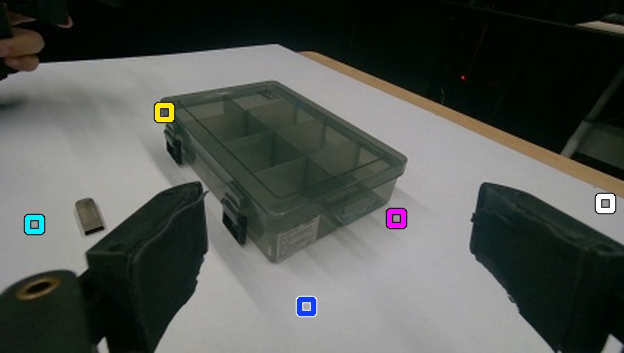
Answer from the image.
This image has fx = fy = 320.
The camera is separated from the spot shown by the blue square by nineteen centimetres.
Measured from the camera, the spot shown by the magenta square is twenty-seven centimetres away.
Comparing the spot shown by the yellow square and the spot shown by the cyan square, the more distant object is the spot shown by the yellow square.
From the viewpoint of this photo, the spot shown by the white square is thirty-two centimetres away.
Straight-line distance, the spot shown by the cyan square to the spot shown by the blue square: twenty centimetres.
